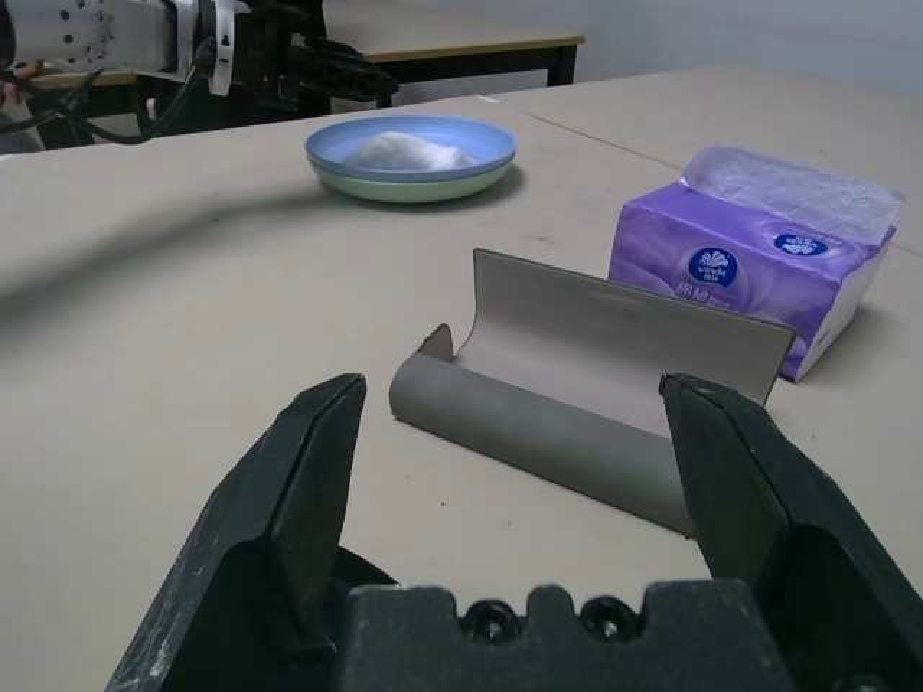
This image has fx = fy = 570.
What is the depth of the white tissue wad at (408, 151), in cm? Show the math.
Physical size ≈ 11.1 cm
Edges: (357, 148), (468, 156)
Size in pixels = √((468 − 357)² + (156 − 148)²) = 111 px
Distance from the camera = focal length × physical size / size in pixels = 570 × 11.1 / 111 = 57.0 cm
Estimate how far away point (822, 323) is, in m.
0.274
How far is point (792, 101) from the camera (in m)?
0.881
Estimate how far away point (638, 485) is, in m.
0.215
